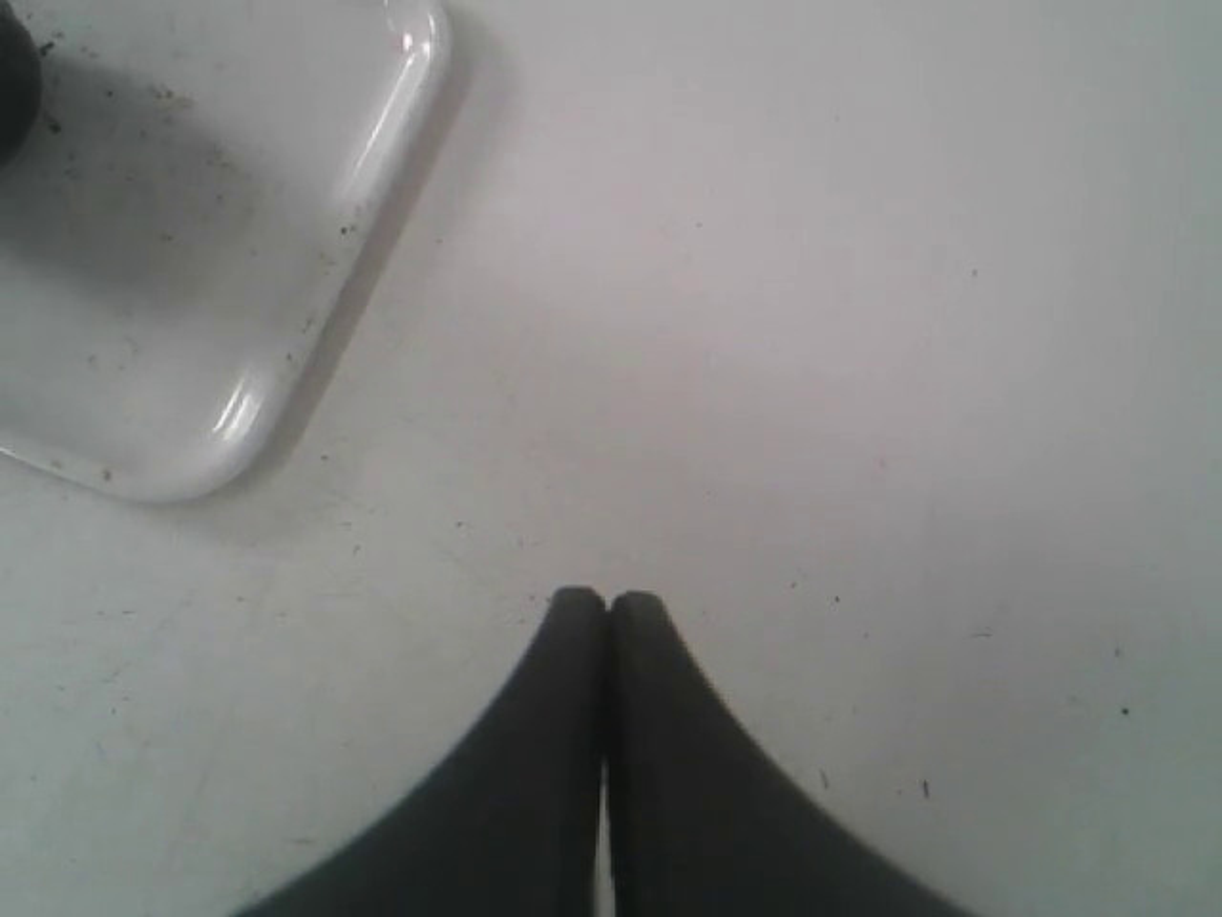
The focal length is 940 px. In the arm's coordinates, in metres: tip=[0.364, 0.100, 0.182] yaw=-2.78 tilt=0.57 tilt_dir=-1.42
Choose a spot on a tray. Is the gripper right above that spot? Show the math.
Tray: at (230, 413)
Going straight down, the gripper lands at: (517, 636)
Gap right in the picture ~ -0.089 m
Gap up in the picture ~ 0.065 m
Picture right, in the arm's axes = (cos(yaw), sin(yaw)) = (cos(-2.78), sin(-2.78)) = (-0.935, -0.354)
Picture up, in the arm's axes = (-sin(yaw), cos(yaw)) = (0.354, -0.935)
Move = gap right * picture right + gap up * picture up = -0.089 * (-0.935, -0.354) + 0.065 * (0.354, -0.935) = (0.106, -0.029) m
New position = tip + move = (0.364, 0.100) + (0.106, -0.029) = (0.470, 0.071) m
Length of the move = sqrt(0.106**2 + (-0.029)**2) = 0.110 m
Lined up (within 0.02 m)? 0.110 >= 0.02, so no
